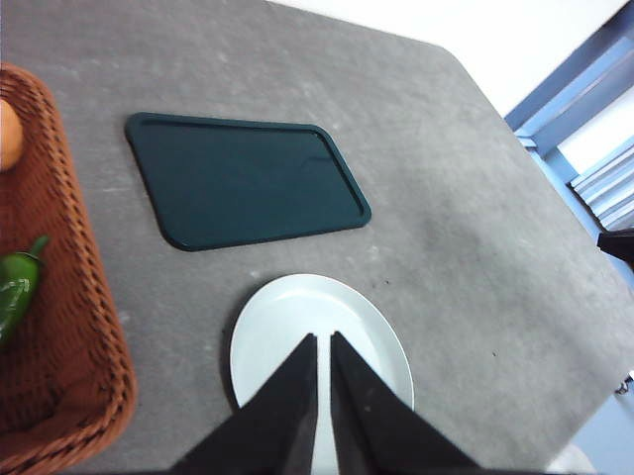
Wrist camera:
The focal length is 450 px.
Q: Along the approach vector, what's the offset from the TCP to the wicker basket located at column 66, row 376? In millimetres, please. No need to be exact. Digits only.
A: 134
Q: Relative to the gripper, how far over to the left or right is the green pepper? In millimetres, please. No need to be exact. Digits only. Positive means right.
A: -198
Q: Could you tell me the side and height adjustment to line the gripper up with the wicker basket? In millimetres, please. No need to be exact. Digits only. Count right and up as positive.
A: -165, -113
Q: Say whether the arm needs to shift left or right to align with the orange-yellow fruit.
A: left
Q: From the fingertips, how far forward (along the gripper axis) is the green pepper? In millimetres, please. No need to be exact. Digits only.
A: 160
Q: Tell me whether the jaws would still fall short of the orange-yellow fruit once pushed 93 mm along their axis. (Y/N)
A: Y.
